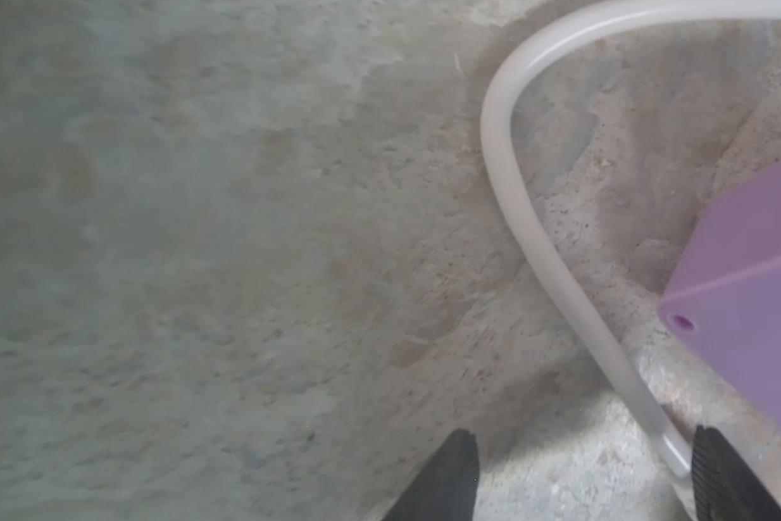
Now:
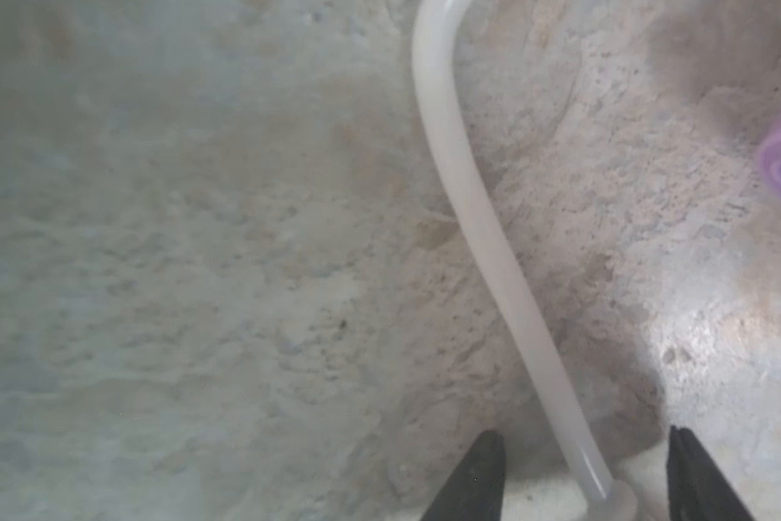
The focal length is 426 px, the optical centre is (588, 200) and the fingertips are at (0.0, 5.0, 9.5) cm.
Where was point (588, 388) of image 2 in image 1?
[532, 490]
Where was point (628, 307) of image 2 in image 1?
[571, 416]
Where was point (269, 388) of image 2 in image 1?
[226, 501]
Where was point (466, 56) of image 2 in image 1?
[450, 208]
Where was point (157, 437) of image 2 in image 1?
out of view
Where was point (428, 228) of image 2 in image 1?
[402, 348]
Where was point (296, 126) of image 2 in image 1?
[293, 259]
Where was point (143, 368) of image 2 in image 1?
[95, 485]
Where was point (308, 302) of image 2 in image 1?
[280, 416]
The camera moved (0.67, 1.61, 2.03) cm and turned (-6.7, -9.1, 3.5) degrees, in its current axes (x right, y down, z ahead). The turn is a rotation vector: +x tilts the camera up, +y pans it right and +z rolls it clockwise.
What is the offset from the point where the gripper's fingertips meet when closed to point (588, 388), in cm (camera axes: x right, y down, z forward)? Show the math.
Match in image 1: (532, 490)
Lens distortion: small, but non-square pixels can throw off triangulation
Estimated depth: about 9.2 cm
Right of the camera: about 0.0 cm
Down from the camera: about 3.8 cm
Offset = (right, down, depth) - fingertips = (0.0, 3.8, 9.2) - (0.0, 5.0, 9.5) = (0.0, -1.2, -0.3) cm
Between the fingers? maybe
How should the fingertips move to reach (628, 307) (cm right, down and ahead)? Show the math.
Match in image 1: (571, 416)
Lens distortion: small, but non-square pixels can throw off triangulation
Estimated depth: about 9.0 cm
Right of the camera: about 0.9 cm
Down from the camera: about 2.1 cm
Offset = (right, down, depth) - fingertips = (0.9, 2.1, 9.0) - (0.0, 5.0, 9.5) = (0.9, -2.9, -0.5) cm
Between the fingers? no
